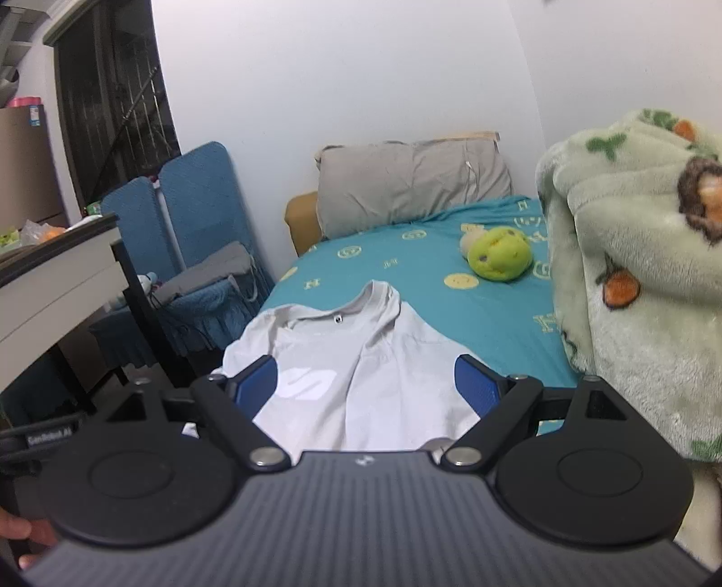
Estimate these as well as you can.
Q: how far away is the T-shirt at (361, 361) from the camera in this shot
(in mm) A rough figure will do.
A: 449mm
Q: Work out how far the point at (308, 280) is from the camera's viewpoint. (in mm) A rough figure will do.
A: 873mm
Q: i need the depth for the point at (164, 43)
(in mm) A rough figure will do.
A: 1050mm
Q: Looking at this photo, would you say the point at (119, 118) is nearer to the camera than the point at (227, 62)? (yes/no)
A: no
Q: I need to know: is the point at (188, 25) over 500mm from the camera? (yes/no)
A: yes
